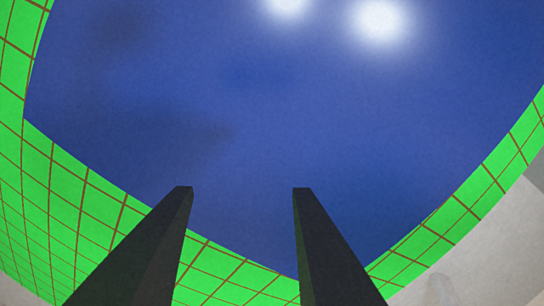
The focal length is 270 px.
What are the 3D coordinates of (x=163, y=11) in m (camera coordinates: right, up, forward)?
(-0.067, 0.088, 0.144)

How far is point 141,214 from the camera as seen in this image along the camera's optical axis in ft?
0.726

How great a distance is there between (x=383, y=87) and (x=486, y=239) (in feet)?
5.804

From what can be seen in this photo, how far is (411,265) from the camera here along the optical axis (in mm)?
266

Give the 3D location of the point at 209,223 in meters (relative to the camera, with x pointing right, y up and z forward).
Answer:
(-0.054, -0.061, 0.224)

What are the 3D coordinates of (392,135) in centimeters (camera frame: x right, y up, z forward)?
(8.8, 1.3, 18.7)

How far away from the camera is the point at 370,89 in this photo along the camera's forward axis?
17.1 cm

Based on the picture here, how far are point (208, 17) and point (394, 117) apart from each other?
14.2cm

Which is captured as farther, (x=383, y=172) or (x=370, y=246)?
(x=370, y=246)

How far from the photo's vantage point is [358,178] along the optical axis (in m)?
0.204

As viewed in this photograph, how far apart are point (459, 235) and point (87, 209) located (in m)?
0.394

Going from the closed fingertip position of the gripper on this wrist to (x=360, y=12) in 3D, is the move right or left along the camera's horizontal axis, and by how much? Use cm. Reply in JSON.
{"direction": "right", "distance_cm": 6.7}

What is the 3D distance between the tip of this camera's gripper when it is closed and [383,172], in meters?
0.135

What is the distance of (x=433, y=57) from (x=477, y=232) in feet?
5.278

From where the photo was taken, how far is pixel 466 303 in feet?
5.564

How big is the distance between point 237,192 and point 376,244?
0.146 m

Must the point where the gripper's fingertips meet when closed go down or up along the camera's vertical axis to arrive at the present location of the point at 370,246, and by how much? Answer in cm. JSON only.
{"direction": "down", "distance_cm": 7.6}

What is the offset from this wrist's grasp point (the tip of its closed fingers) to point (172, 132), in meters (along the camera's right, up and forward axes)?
(-0.058, 0.031, 0.072)

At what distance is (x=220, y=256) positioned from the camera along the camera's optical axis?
246 millimetres

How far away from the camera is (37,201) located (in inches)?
8.58

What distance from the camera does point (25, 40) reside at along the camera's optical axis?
0.463ft

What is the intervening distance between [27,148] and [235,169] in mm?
208

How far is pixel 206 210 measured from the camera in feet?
0.712

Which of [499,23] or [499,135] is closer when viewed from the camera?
[499,23]
